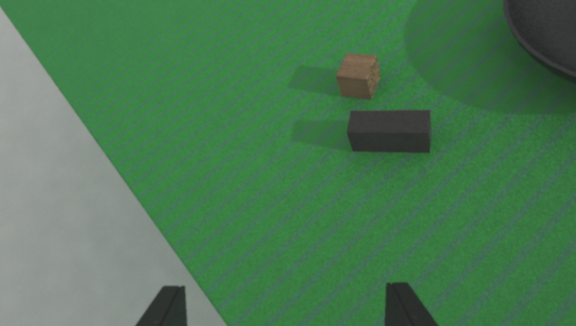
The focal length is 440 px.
[request] Find the distance between the block at pixel <390, 130> and the camera. A rough figure will do.
[reply] 29 centimetres
[request] How far are the block at pixel <390, 130> and the spot at <89, 313> from each other? A rough figure will do.
[reply] 100 centimetres
[request] Tell me if the spot at <124, 55> is farther away than the cube at pixel <358, 75>. Answer yes or no.
[reply] yes
[request] So how far away from us is the spot at <569, 40> in this picture? A rough figure will do.
[reply] 31 centimetres
[request] What's the distance between the spot at <114, 239> and the cube at pixel <358, 75>? A rough figure will do.
[reply] 99 centimetres
[request] Is the spot at <114, 239> more in the foreground than the spot at <575, 94>? Answer yes or no.
[reply] no
